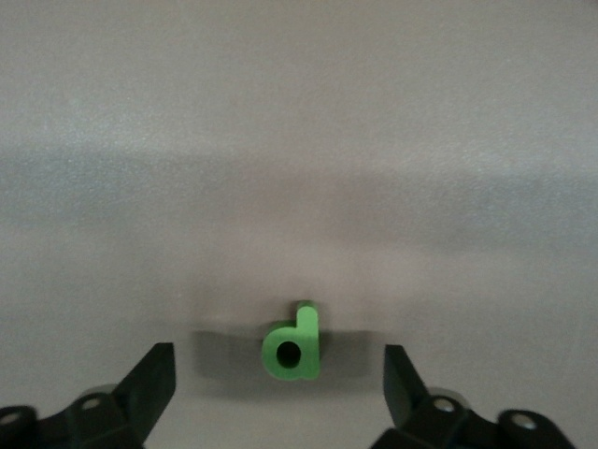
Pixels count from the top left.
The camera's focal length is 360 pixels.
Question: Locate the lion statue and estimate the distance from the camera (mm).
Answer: Can't see any lion statue

Question: Please report the distance between the lens and the small green letter. Measure in mm. Digits only.
Answer: 157

Question: How far away from the viewer does pixel (405, 144) sit? Measure in mm. Digits only.
Answer: 144

